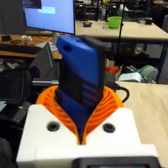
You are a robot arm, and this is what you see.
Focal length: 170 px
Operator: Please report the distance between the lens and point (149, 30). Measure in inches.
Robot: 97.6 inches
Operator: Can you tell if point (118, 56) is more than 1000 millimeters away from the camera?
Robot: Yes
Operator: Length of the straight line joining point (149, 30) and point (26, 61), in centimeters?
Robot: 188.7 centimeters
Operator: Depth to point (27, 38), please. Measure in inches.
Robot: 66.8 inches
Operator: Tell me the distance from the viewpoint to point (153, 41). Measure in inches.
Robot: 85.8 inches
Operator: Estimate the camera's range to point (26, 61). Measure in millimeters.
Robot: 1355 millimeters
